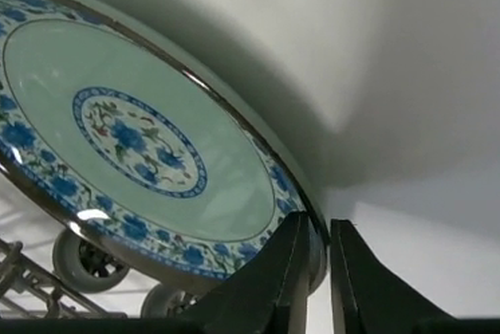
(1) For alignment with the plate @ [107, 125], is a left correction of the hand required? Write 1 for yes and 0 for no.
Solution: 1
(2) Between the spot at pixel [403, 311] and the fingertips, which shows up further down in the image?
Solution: the spot at pixel [403, 311]
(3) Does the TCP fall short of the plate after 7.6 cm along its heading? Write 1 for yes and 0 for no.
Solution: 0
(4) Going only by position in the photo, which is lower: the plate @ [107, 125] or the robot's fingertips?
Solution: the robot's fingertips
